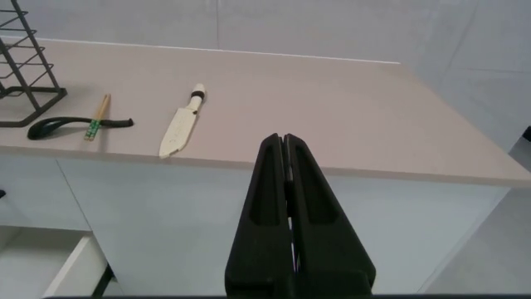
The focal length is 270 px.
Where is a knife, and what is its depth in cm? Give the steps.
Pixel: (182, 126)
Edges: (173, 117), (193, 127)
Size in the image = √((193 - 173)² + (127 - 117)²) = 22 px
Real size ≈ 4.2 cm
Depth = focal length × real size / size in the image = 270 × 4.2 / 22 = 51.5 cm
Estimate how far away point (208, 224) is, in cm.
60.9
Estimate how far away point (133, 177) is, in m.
0.512
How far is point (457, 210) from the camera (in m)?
0.507
